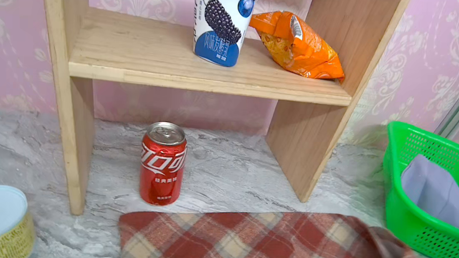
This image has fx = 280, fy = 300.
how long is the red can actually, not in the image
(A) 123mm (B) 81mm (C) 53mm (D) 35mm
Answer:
A
